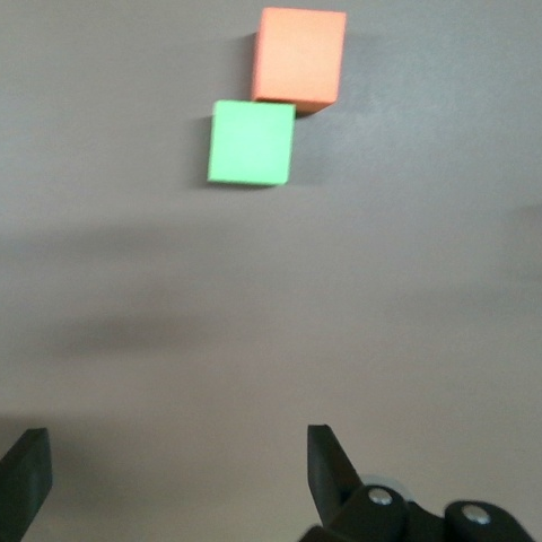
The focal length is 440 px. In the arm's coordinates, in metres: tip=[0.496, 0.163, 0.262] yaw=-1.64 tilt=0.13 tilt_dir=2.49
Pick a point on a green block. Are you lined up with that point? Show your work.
Green block: pixel (251, 142)
Spot straight below the gripper: (215, 272)
Gap right in the picture ≈ 0.032 m
Gap up in the picture ≈ 0.117 m
Picture right, in the arm's axes = (cos(yaw), sin(yaw)) = (cos(-1.64), sin(-1.64)) = (-0.069, -0.998)
Picture up, in the arm's axes = (-sin(yaw), cos(yaw)) = (0.998, -0.069)
Move = gap right × picture right + gap up × picture up = 0.032 × (-0.069, -0.998) + 0.117 × (0.998, -0.069) = (0.115, -0.040) m
New position = tip + move = (0.496, 0.163) + (0.115, -0.040) = (0.611, 0.123) m
Distance to move = √(0.115² + (-0.040)²) = 0.122 m
Lined up (within 0.02 m)? 0.122 ≥ 0.02, so no
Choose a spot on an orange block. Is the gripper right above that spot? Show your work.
Orange block: pixel (299, 57)
Spot straight below the gripper: (215, 272)
Gap right in the picture ≈ 0.068 m
Gap up in the picture ≈ 0.179 m
Picture right, in the arm's axes = (cos(yaw), sin(yaw)) = (cos(-1.64), sin(-1.64)) = (-0.069, -0.998)
Picture up, in the arm's axes = (-sin(yaw), cos(yaw)) = (0.998, -0.069)
Move = gap right × picture right + gap up × picture up = 0.068 × (-0.069, -0.998) + 0.179 × (0.998, -0.069) = (0.174, -0.080) m
New position = tip + move = (0.496, 0.163) + (0.174, -0.080) = (0.670, 0.083) m
Distance to move = √(0.174² + (-0.080)²) = 0.192 m
Lined up (within 0.02 m)? 0.192 ≥ 0.02, so no
